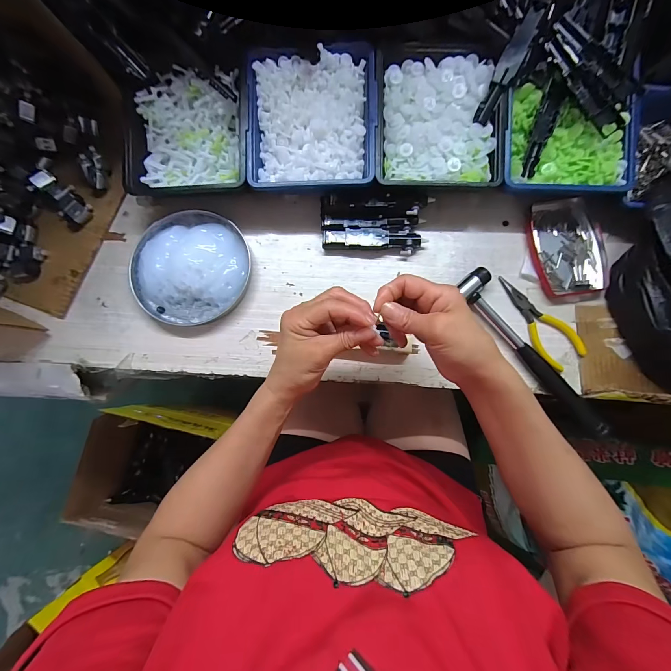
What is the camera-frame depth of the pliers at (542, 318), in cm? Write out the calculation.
Edges: (498, 276), (579, 357)
Real size across the view ≈ 13.8 cm
Size in the image = √((579 − 498)² + (357 − 276)²) = 115 px
Focal length ≈ 320 px
Distance = focal length × real size / size in the image = 320 × 13.8 / 115 = 38.4 cm
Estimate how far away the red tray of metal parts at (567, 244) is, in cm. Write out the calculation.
Edges: (567, 199), (567, 302)
Real size across the view ≈ 12.9 cm
Size in the image = 302 − 199 = 103 px
Distance = focal length × real size / size in the image = 320 × 12.9 / 103 = 40.1 cm
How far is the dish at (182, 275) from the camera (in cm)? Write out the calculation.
Edges: (129, 268), (251, 268)
Real size across the view ≈ 15.0 cm
Size in the image = 251 − 129 = 122 px
Distance = focal length × real size / size in the image = 320 × 15.0 / 122 = 39.3 cm
